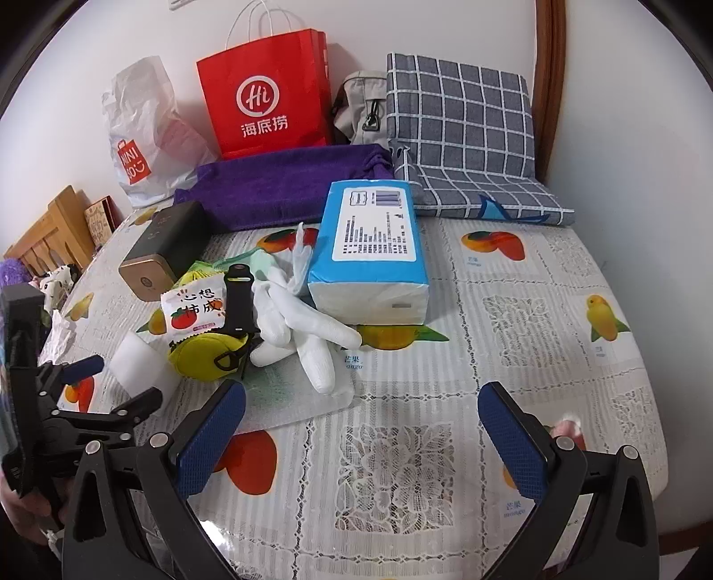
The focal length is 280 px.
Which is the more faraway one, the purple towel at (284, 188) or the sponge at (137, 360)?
The purple towel.
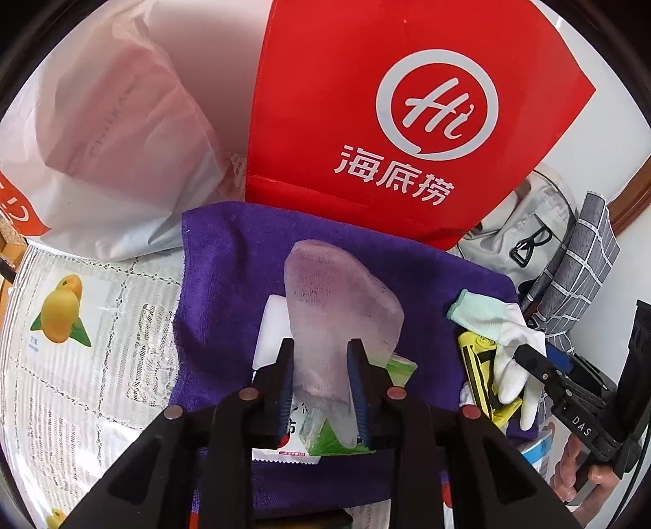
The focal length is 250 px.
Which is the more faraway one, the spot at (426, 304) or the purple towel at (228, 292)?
The spot at (426, 304).
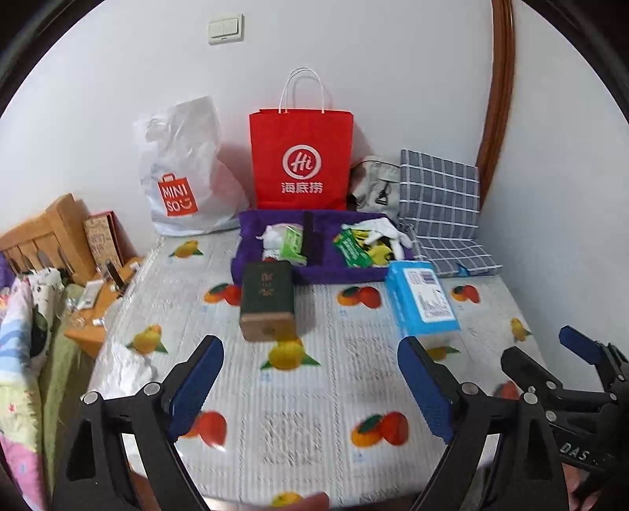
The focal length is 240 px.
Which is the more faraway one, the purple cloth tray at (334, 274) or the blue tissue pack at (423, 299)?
The purple cloth tray.
